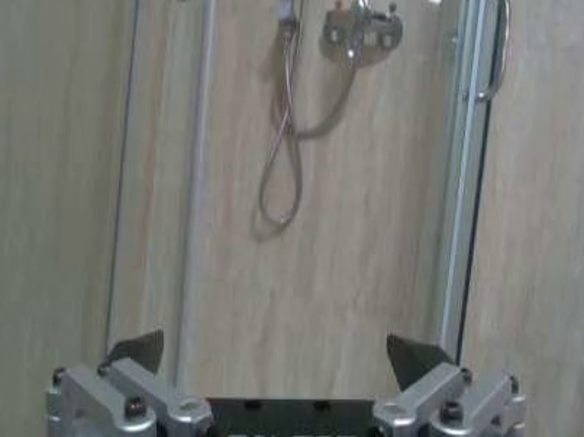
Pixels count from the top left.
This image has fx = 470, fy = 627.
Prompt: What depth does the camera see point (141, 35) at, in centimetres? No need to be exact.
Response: 124 centimetres

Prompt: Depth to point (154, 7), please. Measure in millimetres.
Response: 1308 millimetres

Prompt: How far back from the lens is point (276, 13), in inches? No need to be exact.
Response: 53 inches

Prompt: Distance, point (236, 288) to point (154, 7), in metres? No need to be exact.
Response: 0.66 metres

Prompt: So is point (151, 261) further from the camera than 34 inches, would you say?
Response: yes

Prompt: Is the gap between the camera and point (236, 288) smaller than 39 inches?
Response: no

